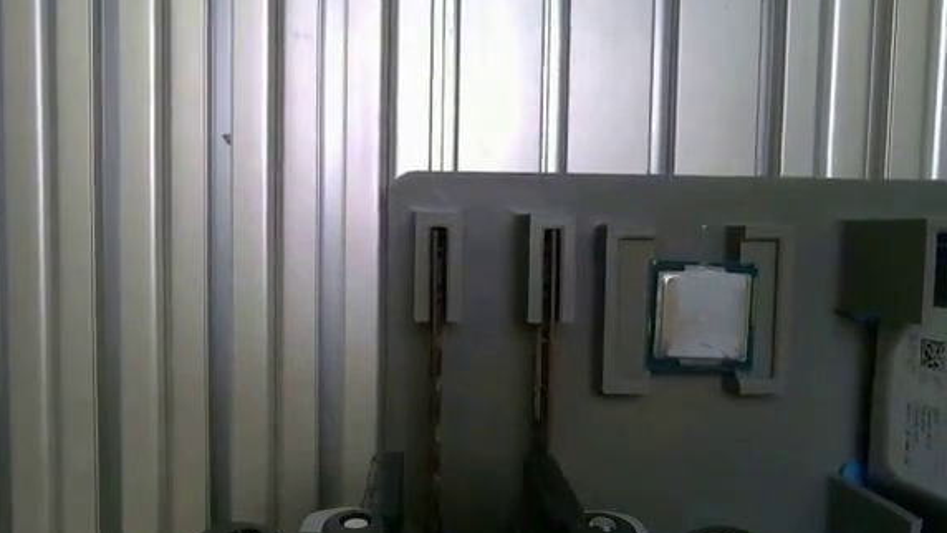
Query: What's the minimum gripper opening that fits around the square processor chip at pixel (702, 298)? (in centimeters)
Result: 3.4
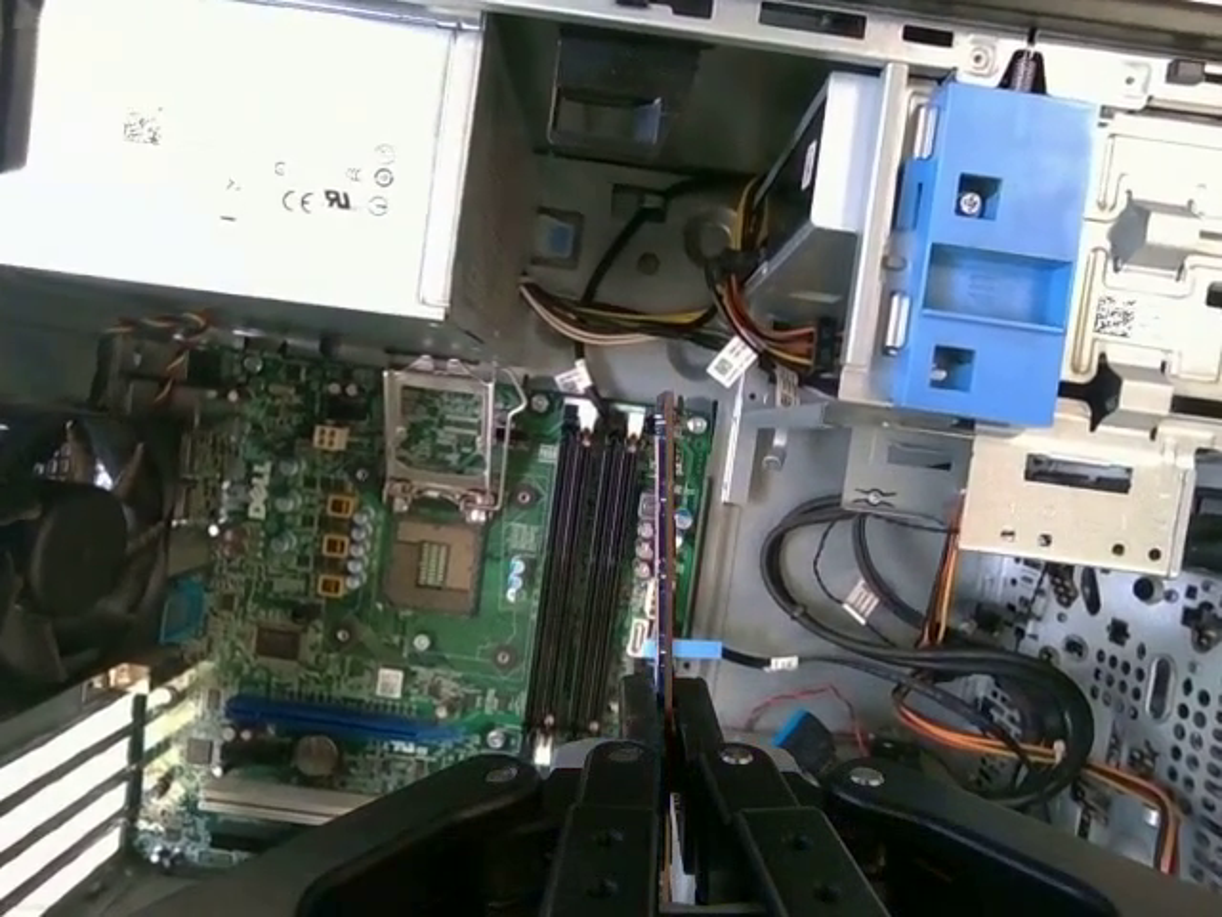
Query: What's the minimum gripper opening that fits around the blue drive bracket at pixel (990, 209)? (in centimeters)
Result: 4.6
